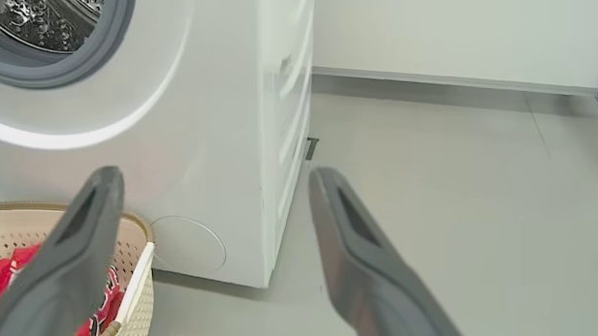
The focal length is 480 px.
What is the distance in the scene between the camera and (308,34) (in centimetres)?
86.1

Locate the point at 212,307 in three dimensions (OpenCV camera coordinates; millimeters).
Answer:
(-119, 194, 647)

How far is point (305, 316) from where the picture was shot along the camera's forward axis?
0.65 meters

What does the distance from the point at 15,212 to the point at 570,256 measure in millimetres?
784

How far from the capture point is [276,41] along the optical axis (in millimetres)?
514

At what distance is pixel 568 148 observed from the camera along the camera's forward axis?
1.01 m

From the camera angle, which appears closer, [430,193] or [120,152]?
[120,152]

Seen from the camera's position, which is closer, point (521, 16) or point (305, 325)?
point (305, 325)

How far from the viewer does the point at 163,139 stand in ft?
1.73

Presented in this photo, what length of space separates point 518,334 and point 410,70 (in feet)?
1.97

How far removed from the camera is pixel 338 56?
1090 millimetres

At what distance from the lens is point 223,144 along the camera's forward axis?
52.3 centimetres

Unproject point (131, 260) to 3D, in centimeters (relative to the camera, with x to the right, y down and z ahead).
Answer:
(-21.2, 12.0, 57.8)

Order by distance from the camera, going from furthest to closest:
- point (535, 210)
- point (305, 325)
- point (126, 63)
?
1. point (535, 210)
2. point (305, 325)
3. point (126, 63)

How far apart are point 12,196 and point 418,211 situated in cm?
64.0

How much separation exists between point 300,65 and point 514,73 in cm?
48.9

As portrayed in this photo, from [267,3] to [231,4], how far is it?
3.7cm

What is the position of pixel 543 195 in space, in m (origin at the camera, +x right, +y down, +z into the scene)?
(0.397, 0.046, 0.884)

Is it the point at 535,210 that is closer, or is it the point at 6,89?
the point at 6,89

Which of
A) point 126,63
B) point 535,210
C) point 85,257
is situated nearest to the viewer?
point 85,257

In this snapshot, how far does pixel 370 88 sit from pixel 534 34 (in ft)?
1.20

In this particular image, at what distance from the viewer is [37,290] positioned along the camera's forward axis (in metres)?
0.07

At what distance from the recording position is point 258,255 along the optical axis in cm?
61.4
